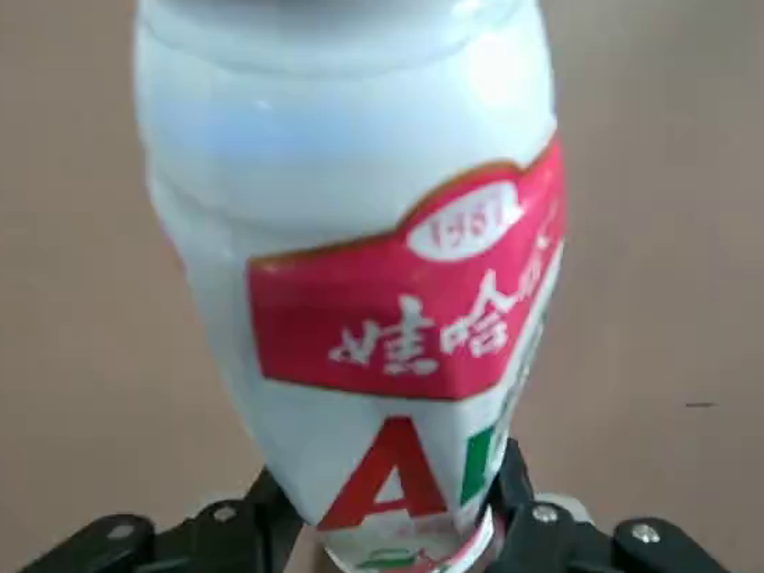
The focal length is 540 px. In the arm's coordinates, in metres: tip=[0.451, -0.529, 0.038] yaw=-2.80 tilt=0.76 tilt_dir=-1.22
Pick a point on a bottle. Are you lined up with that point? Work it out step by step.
Bottle: pixel (347, 118)
Going straight down, the gripper lands at: (402, 463)
Gap right in the image ≈ 0.004 m
Gap up in the image ≈ -0.007 m, ignoring height (the point only appears above the landing spot because of the viewpoint)
Image right, in the arm's axes = (cos(yaw), sin(yaw)) = (cos(-2.80), sin(-2.80)) = (-0.942, -0.335)
Image up, in the arm's axes = (-sin(yaw), cos(yaw)) = (0.335, -0.942)
Move = gap right × image right + gap up × image up = 0.004 × (-0.942, -0.335) + (-0.007) × (0.335, -0.942) = (-0.006, 0.005) m
Goal = tip + move = (0.451, -0.529) + (-0.006, 0.005) = (0.445, -0.524) m
Distance to move = √((-0.006)² + 0.005²) = 0.008 m
Lined up (within 0.02 m)? 0.008 < 0.02, so yes
